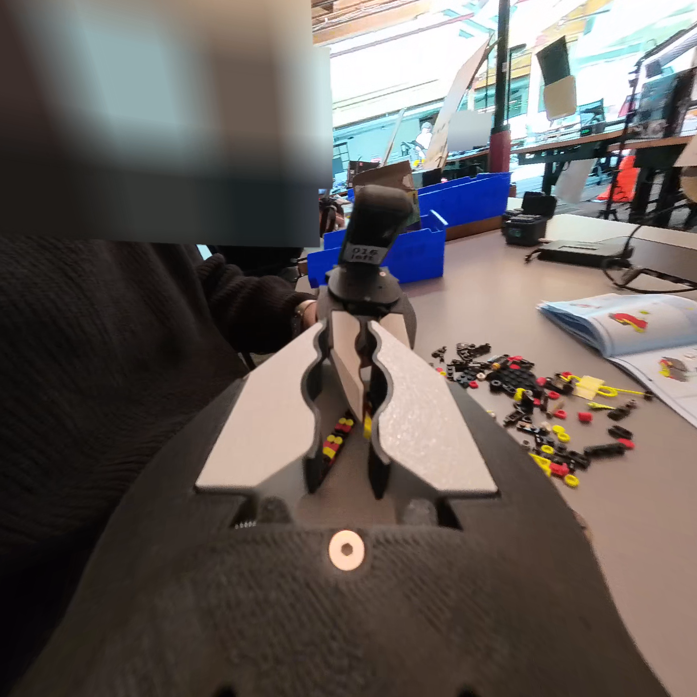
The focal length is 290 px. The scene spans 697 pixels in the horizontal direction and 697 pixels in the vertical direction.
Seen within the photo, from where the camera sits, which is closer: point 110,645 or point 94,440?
point 110,645

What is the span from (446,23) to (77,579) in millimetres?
7080

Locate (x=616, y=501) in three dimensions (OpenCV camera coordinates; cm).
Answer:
(17.8, 10.2, 19.5)

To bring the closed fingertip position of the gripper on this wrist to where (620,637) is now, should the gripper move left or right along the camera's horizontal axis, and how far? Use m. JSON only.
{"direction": "right", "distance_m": 0.041}

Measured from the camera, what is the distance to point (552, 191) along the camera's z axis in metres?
2.971

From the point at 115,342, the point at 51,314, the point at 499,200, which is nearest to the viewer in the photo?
the point at 51,314

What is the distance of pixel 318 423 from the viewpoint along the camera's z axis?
79 mm

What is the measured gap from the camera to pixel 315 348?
0.363ft

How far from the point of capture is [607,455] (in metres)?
0.222

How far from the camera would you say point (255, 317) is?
1.382ft

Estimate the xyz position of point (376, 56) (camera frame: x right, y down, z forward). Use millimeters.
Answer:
(464, -4806, 4819)

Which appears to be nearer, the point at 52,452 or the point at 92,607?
the point at 92,607

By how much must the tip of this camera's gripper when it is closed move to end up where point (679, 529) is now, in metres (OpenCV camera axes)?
(0.198, 0.123, 0.023)

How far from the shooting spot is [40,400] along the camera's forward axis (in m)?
0.178

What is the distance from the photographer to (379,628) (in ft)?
0.137

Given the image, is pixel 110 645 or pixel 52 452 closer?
pixel 110 645

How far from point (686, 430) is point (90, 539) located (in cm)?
42.8

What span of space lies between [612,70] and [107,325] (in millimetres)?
6664

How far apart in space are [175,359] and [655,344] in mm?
492

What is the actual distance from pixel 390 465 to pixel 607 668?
42 millimetres

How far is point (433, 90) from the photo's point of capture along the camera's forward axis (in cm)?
497.2

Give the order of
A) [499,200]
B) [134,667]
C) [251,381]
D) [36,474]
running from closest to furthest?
[134,667], [251,381], [36,474], [499,200]

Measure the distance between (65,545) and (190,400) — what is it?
0.134 m

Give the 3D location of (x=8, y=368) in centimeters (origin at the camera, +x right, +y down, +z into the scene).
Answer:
(-19.3, 1.1, 16.6)

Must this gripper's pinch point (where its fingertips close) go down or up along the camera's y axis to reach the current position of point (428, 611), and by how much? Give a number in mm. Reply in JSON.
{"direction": "down", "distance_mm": 53}

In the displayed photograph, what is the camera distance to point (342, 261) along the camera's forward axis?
0.989ft

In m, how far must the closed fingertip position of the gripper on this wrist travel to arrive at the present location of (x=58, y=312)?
0.197
